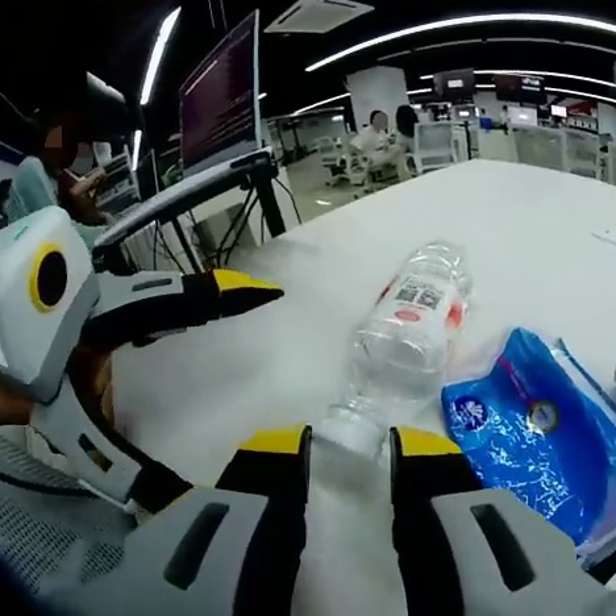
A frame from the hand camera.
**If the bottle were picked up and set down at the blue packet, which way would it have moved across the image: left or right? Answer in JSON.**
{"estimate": "right"}

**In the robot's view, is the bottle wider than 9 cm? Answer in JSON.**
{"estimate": false}

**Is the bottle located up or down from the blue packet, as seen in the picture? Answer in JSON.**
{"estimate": "up"}

